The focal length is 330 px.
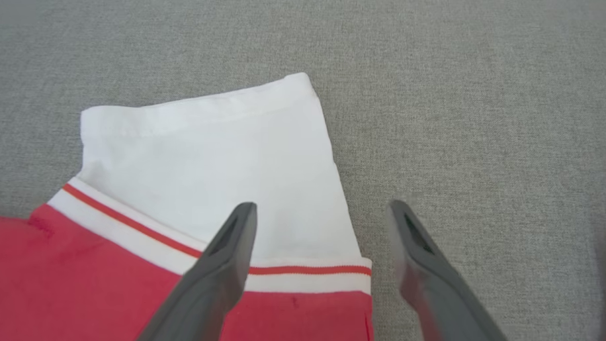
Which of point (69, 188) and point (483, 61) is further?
point (483, 61)

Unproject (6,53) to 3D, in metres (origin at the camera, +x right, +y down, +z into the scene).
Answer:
(-0.212, -0.083, 0.251)

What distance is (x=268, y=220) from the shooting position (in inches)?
6.65

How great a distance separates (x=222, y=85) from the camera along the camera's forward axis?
0.701ft

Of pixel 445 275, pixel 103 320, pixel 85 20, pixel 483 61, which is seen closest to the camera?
pixel 445 275

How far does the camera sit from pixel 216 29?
24.0 cm

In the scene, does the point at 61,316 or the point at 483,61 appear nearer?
the point at 61,316

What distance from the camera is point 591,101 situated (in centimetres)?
18.9

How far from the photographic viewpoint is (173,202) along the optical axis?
176mm

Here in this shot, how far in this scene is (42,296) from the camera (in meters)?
0.153

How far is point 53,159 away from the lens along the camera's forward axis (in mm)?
202

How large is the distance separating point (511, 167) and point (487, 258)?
2.20 inches

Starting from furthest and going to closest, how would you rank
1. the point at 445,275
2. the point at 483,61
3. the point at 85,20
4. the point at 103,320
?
the point at 85,20 > the point at 483,61 > the point at 103,320 > the point at 445,275

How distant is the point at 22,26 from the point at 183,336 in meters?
0.308

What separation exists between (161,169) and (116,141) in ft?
0.109

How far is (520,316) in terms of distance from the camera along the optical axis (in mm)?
139

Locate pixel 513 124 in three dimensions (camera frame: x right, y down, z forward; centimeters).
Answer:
(12.5, -2.8, 18.4)

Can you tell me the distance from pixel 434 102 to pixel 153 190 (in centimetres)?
16.9

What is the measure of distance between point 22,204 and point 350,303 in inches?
7.53

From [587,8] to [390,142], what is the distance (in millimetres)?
202

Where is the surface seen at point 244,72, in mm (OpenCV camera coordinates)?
(-37, -62, 217)

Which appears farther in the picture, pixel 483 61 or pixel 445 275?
pixel 483 61

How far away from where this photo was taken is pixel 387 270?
15.4 centimetres
